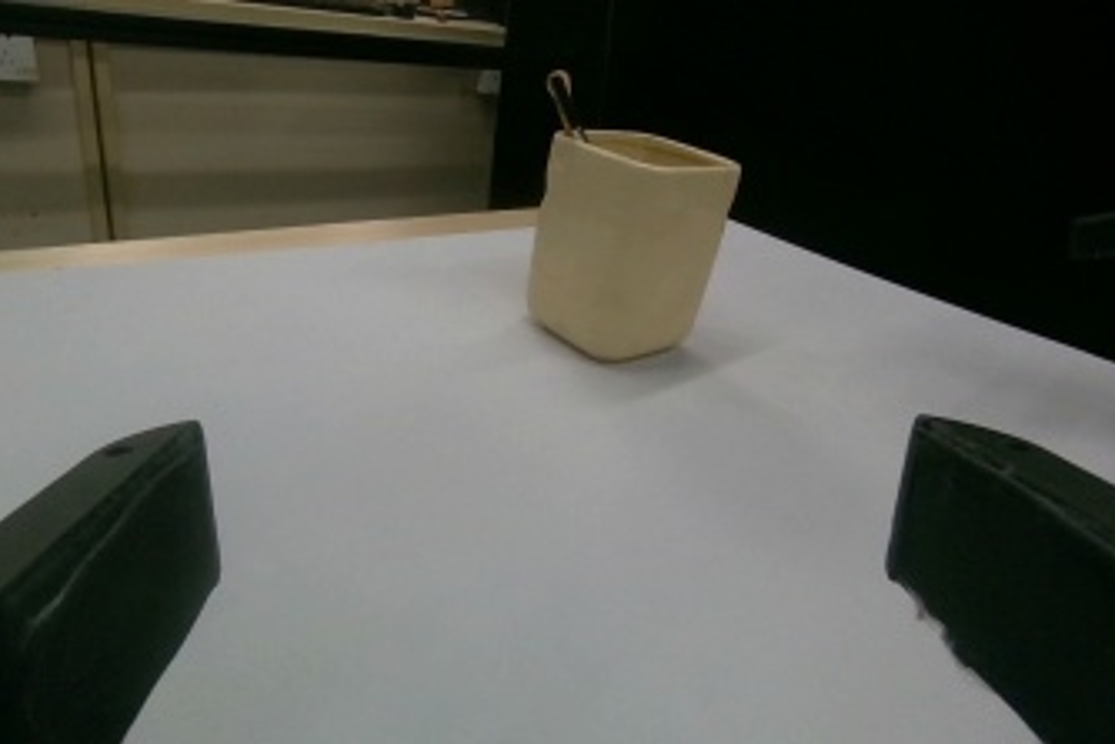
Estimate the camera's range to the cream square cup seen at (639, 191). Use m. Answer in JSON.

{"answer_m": 0.355}

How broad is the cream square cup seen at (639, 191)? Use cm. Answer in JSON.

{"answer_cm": 10.1}

